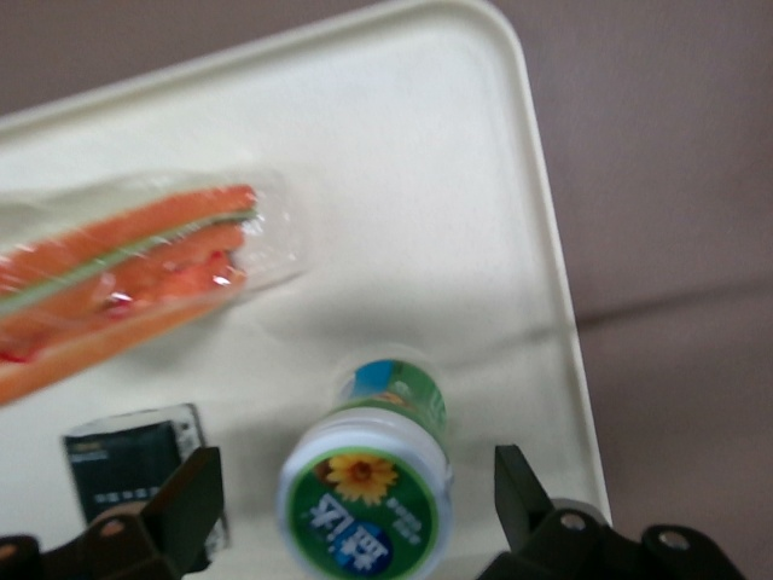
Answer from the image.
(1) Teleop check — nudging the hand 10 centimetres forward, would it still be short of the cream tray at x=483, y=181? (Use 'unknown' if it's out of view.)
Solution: no
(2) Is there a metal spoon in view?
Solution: no
